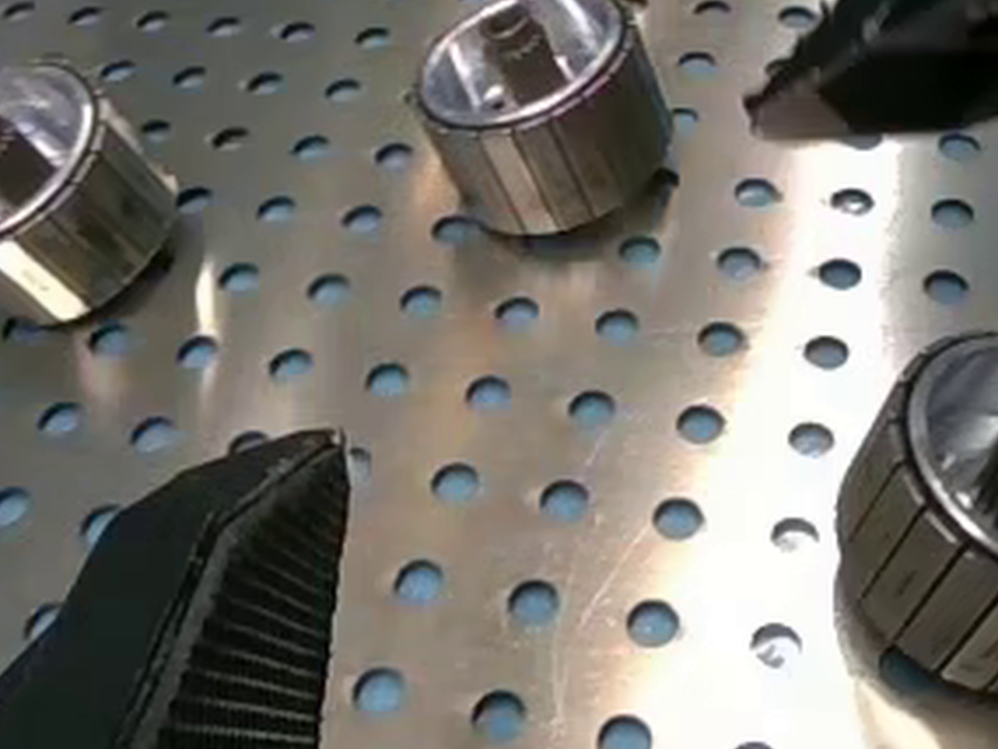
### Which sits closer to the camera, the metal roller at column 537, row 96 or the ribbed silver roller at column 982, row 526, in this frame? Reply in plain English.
Checking the metal roller at column 537, row 96 against the ribbed silver roller at column 982, row 526, the one with less depth is the ribbed silver roller.

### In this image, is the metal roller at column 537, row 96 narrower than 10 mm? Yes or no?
no

